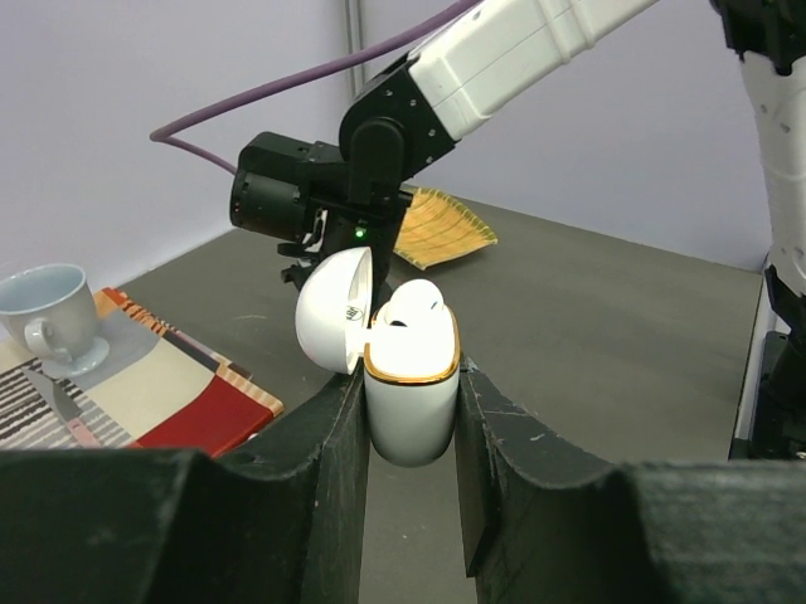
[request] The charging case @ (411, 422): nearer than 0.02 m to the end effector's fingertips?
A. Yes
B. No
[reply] B
